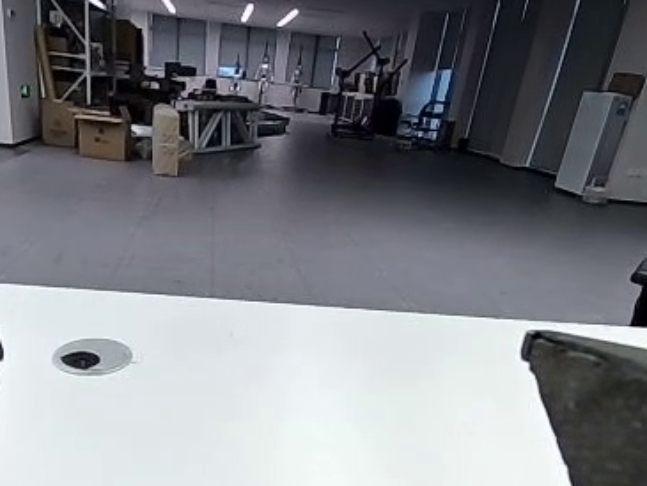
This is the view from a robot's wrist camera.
the depth at the point at 451,334? Answer in a sentence. The estimated depth of the point at 451,334 from the camera is 0.529 m.
Could you figure out which of the point at 484,437 and the point at 483,321 is farther away? Answer in a sentence. For the point at 484,437 versus the point at 483,321, the deeper object is the point at 483,321.
Is the point at 204,313 farther from the camera than the point at 265,421, or is it the other way around? Answer in a sentence. Measured from the camera, the farther of the point at 204,313 and the point at 265,421 is the point at 204,313.
i need the depth for the point at 211,387
Answer in a sentence. The z-distance from the camera to the point at 211,387 is 0.380 m.
Judging from the image, how far is the point at 204,313 from the point at 454,476? Answer in a sentence. The point at 204,313 and the point at 454,476 sit about 0.269 m from each other.
